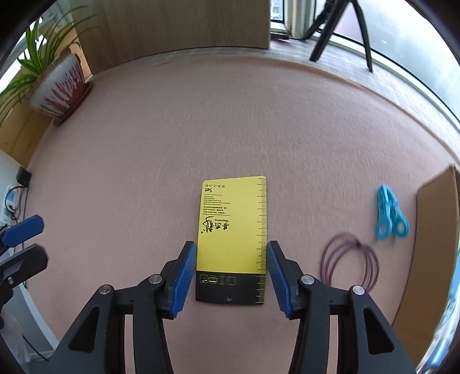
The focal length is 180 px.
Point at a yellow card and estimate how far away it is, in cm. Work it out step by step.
Position in the image: (231, 230)
Opposite edges: (197, 239), (267, 240)
Apparent size = sqrt((267 - 197)^2 + (240 - 239)^2) = 70 px
True size ≈ 4.8 cm
Distance = focal length * true size / apparent size = 180 * 4.8 / 70 = 12.3 cm
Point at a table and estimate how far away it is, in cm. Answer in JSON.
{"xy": [230, 129], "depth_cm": 15.9}
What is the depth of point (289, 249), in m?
0.121
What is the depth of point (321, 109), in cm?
15.7
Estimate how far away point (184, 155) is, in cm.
15.5
